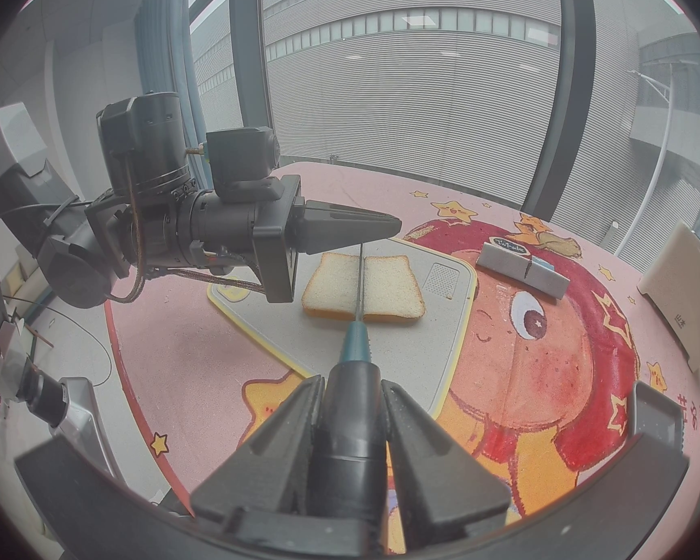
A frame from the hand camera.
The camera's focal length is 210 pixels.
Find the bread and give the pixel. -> <392, 287>
